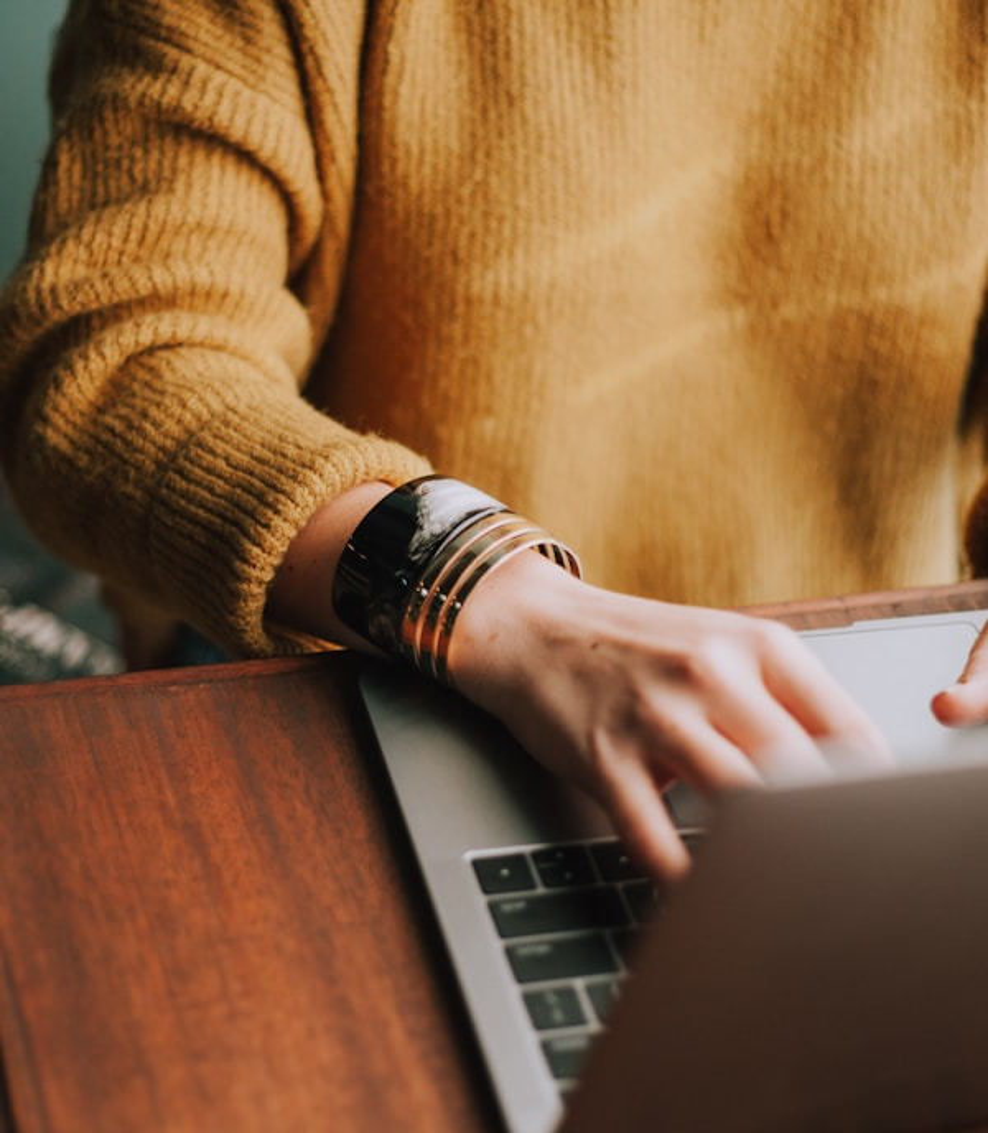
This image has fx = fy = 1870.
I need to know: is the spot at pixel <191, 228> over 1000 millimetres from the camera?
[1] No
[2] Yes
[1]

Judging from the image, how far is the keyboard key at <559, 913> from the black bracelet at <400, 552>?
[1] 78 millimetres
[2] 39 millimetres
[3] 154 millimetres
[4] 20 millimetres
[3]

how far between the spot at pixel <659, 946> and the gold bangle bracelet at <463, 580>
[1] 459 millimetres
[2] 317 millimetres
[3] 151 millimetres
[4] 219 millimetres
[4]

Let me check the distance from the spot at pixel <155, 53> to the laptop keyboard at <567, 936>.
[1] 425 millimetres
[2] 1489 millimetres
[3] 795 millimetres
[1]

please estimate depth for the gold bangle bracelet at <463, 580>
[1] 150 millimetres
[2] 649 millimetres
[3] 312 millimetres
[2]

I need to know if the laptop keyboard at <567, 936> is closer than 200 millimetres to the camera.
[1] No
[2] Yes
[1]

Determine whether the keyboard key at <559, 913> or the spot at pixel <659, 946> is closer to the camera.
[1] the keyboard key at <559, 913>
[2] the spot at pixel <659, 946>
[2]

